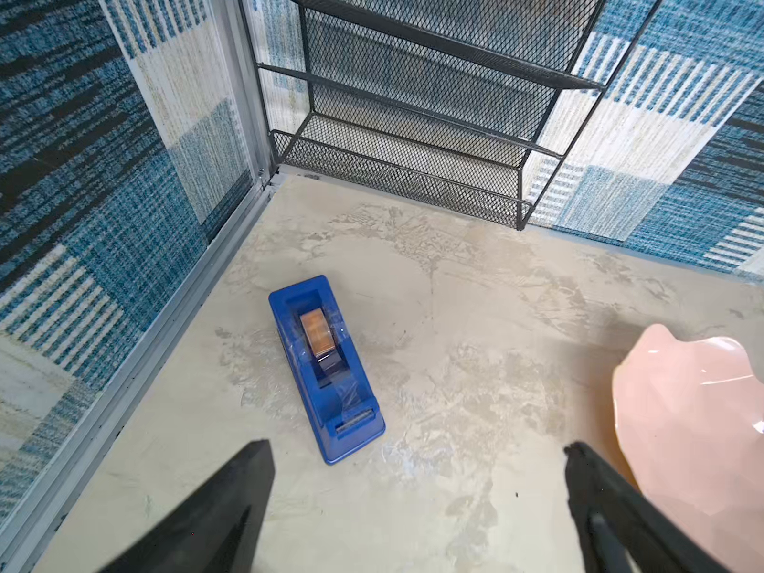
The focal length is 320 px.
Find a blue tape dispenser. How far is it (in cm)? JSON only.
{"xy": [337, 395], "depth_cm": 27.8}
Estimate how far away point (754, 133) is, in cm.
42.5
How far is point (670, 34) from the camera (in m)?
0.37
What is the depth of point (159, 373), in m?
0.31
